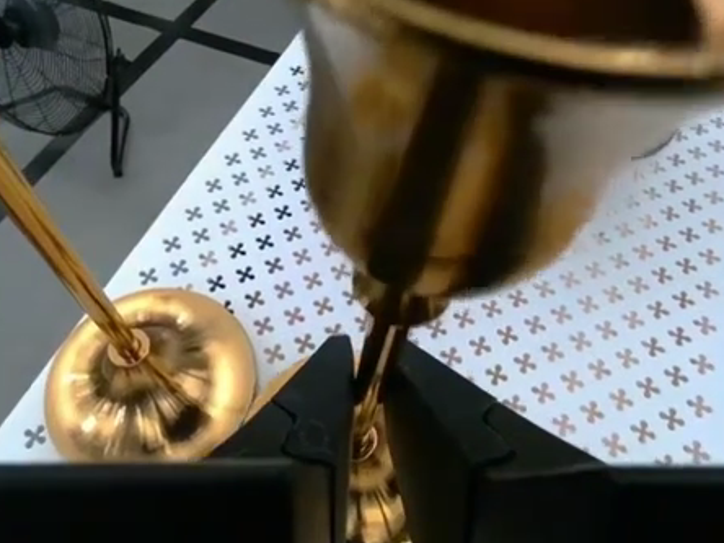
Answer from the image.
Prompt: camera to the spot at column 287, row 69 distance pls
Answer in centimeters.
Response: Roughly 25.6 centimeters from the viewpoint.

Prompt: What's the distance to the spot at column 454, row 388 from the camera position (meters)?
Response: Approximately 0.080 meters.

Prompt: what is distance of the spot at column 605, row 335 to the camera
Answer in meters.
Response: 0.191 meters from the camera.

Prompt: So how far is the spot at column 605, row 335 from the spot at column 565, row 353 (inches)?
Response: It's about 0.7 inches.

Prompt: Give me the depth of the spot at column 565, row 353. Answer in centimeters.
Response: 18.7 centimeters from the camera.

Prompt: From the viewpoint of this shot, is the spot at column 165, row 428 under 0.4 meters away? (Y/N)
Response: Y

